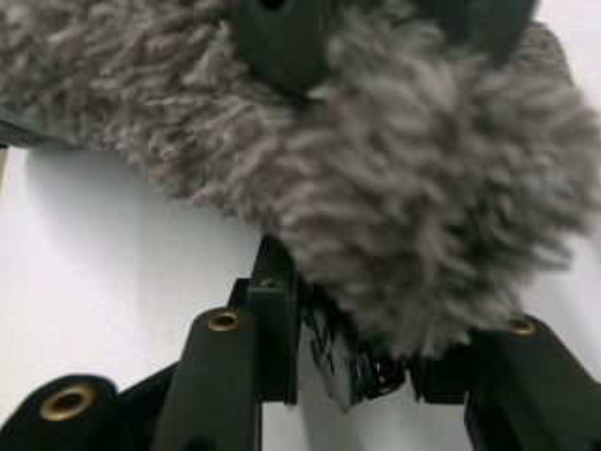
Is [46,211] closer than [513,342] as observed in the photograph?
No

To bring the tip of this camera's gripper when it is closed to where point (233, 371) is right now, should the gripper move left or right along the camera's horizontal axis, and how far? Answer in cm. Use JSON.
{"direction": "left", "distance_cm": 1.9}

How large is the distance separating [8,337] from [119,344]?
36 mm

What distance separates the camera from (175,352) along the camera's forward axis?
0.392ft

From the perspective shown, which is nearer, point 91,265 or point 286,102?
point 286,102

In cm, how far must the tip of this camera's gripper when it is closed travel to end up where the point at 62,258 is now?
9.5

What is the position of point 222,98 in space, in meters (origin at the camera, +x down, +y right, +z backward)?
(-0.024, -0.014, -0.076)

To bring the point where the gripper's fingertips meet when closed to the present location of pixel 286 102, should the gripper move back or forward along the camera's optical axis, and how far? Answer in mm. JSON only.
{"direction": "back", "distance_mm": 42}

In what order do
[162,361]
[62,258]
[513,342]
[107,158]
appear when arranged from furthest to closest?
[107,158] → [62,258] → [162,361] → [513,342]

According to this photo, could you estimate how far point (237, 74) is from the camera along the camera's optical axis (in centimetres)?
7.5

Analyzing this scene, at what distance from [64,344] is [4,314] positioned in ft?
0.08

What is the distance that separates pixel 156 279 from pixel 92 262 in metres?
0.02

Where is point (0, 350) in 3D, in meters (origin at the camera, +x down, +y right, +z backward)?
(0.038, -0.090, -0.123)

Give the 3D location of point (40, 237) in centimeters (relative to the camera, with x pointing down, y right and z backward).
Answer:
(0.4, -9.1, -14.4)

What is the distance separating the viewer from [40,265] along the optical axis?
13.8 cm

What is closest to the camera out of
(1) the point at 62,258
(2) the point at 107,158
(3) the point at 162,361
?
(3) the point at 162,361

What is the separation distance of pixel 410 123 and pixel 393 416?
0.275 ft

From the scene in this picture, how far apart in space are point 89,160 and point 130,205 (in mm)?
31

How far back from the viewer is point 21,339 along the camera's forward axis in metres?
0.12

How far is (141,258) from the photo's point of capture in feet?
0.45

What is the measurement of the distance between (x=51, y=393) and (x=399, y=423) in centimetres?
8.5

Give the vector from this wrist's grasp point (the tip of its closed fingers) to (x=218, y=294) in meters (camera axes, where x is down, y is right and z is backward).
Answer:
(0.015, -0.036, -0.016)

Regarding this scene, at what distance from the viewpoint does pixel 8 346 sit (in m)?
0.12

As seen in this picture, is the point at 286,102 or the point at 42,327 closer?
the point at 286,102

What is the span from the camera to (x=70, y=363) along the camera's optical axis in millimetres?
120

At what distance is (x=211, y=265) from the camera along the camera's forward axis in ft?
0.44

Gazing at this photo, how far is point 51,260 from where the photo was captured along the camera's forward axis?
0.14 metres
